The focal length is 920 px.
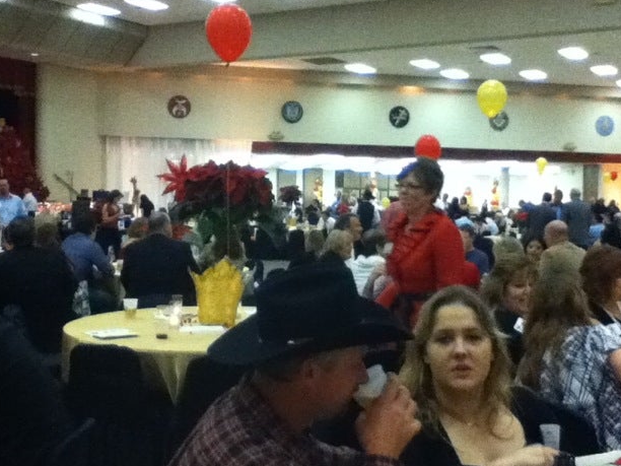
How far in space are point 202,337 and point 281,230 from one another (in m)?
0.73

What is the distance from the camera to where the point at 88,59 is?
16352 millimetres

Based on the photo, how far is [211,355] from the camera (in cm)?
160

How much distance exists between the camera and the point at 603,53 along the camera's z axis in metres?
17.1

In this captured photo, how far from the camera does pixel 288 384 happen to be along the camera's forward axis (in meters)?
1.52

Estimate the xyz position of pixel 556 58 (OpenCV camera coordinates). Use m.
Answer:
(4.76, -3.38, 17.74)

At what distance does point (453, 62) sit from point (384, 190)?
499 centimetres

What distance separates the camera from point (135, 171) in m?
19.1

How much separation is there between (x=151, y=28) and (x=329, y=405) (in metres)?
15.8

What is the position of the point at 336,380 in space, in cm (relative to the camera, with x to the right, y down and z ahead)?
(4, 25, 154)

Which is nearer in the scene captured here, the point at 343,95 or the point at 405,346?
the point at 405,346

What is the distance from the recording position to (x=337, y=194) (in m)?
21.5

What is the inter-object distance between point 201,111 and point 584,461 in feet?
59.3

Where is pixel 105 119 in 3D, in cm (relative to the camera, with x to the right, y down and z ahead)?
(-417, -231, 1859)

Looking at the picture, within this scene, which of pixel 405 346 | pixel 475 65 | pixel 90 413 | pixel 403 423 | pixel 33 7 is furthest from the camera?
pixel 475 65

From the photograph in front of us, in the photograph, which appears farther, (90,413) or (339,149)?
(339,149)

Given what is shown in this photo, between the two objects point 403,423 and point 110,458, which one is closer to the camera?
point 403,423

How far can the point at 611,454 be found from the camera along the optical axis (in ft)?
6.00

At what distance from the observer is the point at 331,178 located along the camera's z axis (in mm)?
21899

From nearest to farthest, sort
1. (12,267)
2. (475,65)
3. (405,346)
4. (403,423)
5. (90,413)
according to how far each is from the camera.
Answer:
(403,423), (405,346), (90,413), (12,267), (475,65)

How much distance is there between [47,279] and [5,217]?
22.5 ft

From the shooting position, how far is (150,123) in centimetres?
1892

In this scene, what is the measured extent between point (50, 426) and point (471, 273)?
3.04 m
